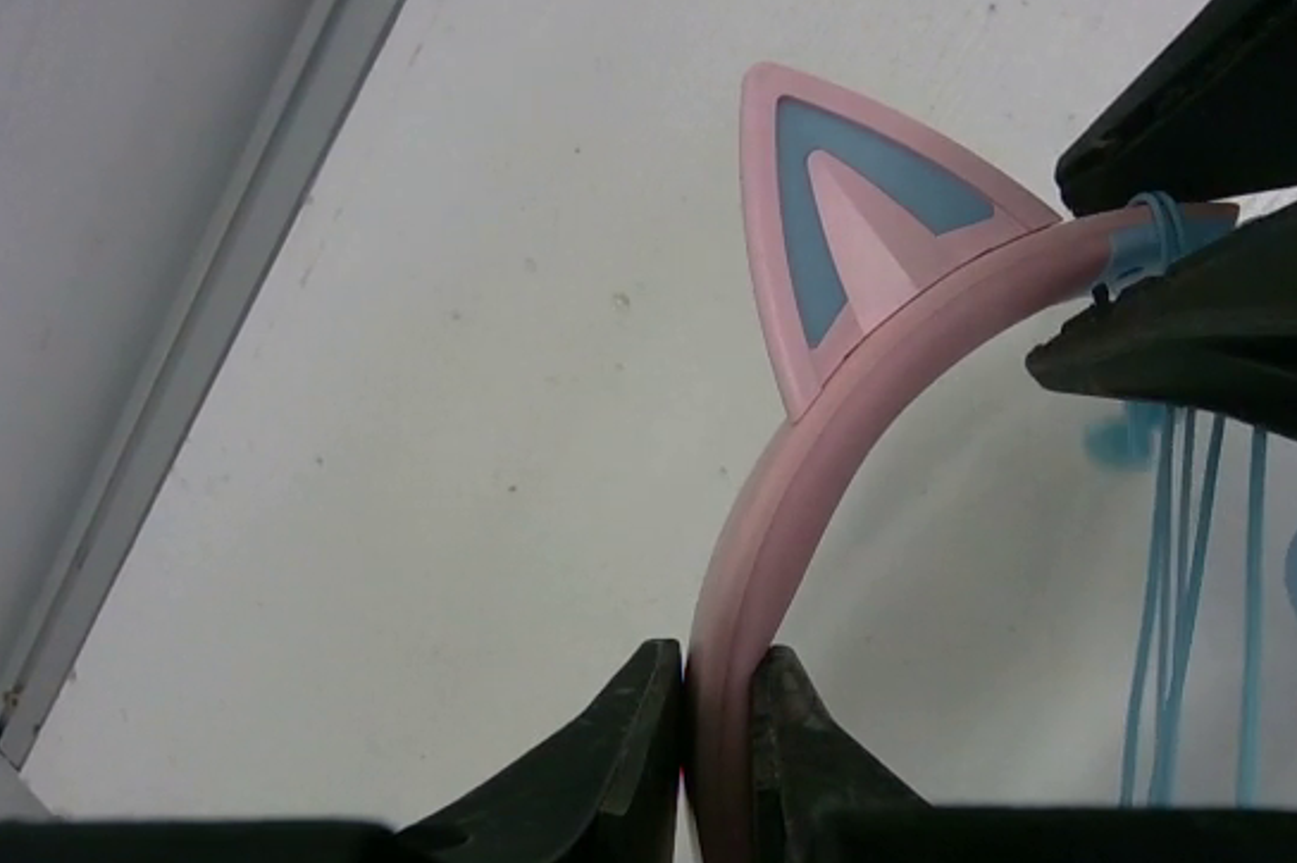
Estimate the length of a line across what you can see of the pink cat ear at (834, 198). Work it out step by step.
Actual span ≈ 4.0 cm
Edge pixels: (745, 81), (911, 299)
Apparent span = √((911 − 745)² + (299 − 81)²) = 274 px
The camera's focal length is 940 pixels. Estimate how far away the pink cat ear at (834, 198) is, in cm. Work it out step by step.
Distance from the camera = focal length × actual span ÷ apparent span = 940 × 4.0 ÷ 274 = 13.7 cm
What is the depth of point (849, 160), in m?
0.138
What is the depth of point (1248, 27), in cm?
12.0
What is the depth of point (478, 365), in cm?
41.7
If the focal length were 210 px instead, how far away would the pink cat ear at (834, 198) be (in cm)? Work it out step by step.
Distance from the camera = focal length × actual span ÷ apparent span = 210 × 4.0 ÷ 274 = 3.1 cm
